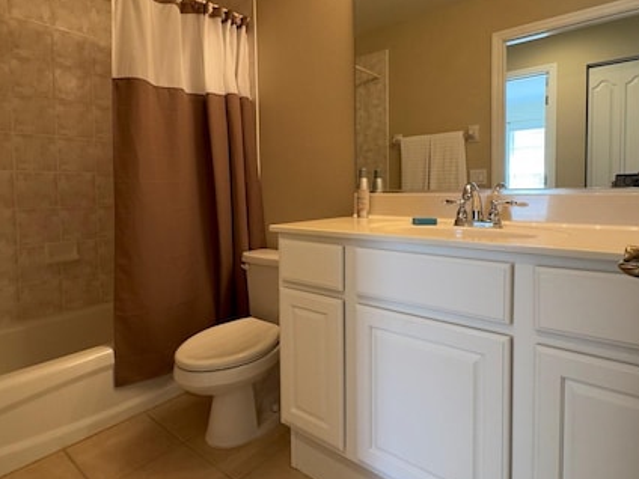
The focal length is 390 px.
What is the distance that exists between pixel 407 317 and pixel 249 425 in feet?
3.05

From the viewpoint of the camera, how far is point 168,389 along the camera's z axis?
1892mm

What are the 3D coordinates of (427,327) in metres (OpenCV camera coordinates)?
(0.28, 0.22, 1.05)

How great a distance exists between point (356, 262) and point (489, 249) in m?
0.37

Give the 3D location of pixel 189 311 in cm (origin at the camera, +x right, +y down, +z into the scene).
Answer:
(-63, 33, 183)

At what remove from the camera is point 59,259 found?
2.04 metres

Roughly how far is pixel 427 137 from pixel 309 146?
23.4 inches

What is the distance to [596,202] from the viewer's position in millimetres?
1243

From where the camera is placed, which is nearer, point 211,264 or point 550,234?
point 550,234

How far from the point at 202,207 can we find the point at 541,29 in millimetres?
1549

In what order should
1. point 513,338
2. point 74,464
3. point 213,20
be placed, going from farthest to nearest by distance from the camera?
1. point 213,20
2. point 74,464
3. point 513,338

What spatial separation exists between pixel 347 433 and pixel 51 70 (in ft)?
7.31

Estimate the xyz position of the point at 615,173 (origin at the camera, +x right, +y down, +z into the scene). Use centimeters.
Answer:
(89, -21, 120)

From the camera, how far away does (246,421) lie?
162cm

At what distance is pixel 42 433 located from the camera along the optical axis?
4.90 feet

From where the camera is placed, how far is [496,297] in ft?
3.08

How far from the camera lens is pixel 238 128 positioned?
191cm

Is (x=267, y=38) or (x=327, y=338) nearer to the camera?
(x=327, y=338)

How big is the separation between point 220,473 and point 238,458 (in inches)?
3.8

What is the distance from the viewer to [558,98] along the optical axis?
4.10 feet

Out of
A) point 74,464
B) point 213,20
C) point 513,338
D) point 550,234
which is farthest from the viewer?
point 213,20

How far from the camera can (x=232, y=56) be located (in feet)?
6.26

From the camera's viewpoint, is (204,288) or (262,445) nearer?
(262,445)
